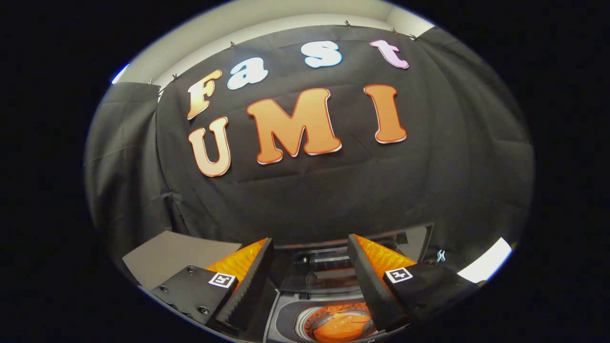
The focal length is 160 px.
i need the depth for the spot at pixel (319, 85) Answer: Approximately 59.1 cm.
Which of the spot at pixel (275, 98) and the spot at pixel (237, 239) is at the greater distance from the camera? Answer: The spot at pixel (237, 239).
what is distance of the spot at pixel (250, 149) to the camera Answer: Approximately 69.0 cm.
Can you tell how far the spot at pixel (399, 154) is from the camera? Answer: Approximately 62.0 cm.
